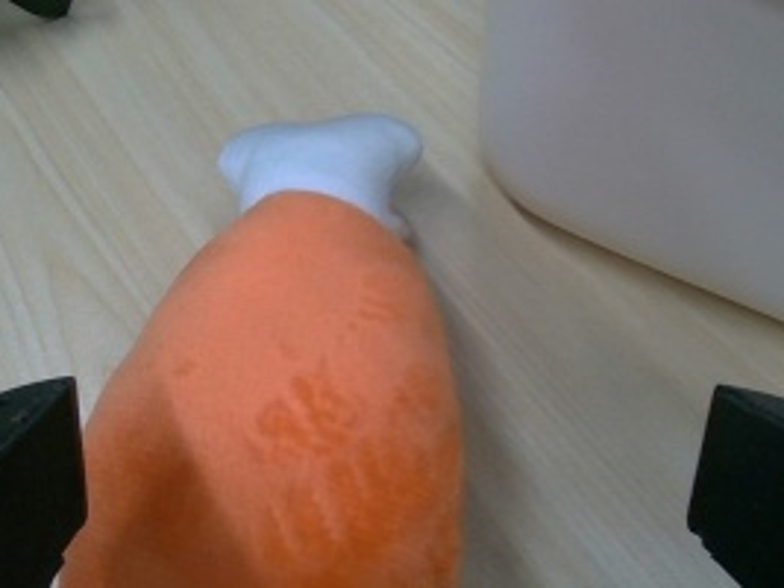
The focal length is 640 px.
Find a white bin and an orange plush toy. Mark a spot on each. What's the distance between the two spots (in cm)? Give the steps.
White bin: pixel (714, 130), depth ≈ 11.1 cm
Orange plush toy: pixel (259, 574), depth ≈ 9.9 cm
Gap across the image ≈ 10.8 cm
Depth gap = 11.1 - 9.9 = 1.2 cm
Distance = √(gap across the image² + depth gap²) = √(10.8² + 1.2²) = 10.9 cm
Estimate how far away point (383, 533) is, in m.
0.105
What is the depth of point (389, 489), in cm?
10.8
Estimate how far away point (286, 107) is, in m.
0.201
